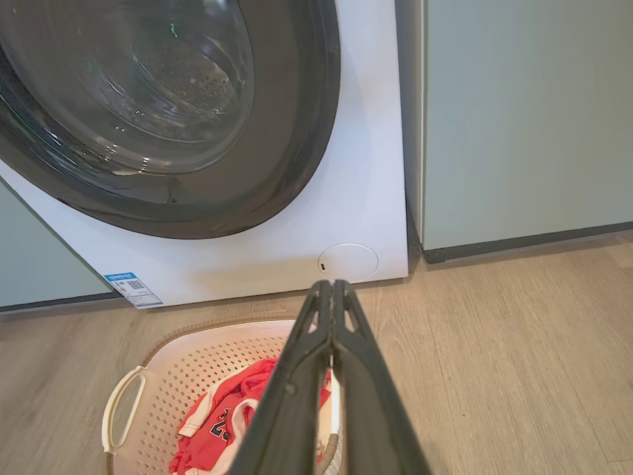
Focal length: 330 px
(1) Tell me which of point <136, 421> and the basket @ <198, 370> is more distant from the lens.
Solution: The basket @ <198, 370>
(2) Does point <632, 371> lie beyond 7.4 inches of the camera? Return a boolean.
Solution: True
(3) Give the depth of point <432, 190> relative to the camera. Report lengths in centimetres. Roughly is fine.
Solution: 51 centimetres
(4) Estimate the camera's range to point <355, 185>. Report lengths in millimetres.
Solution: 486 millimetres
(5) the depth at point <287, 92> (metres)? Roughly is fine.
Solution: 0.37 metres
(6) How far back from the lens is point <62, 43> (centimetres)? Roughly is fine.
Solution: 38 centimetres
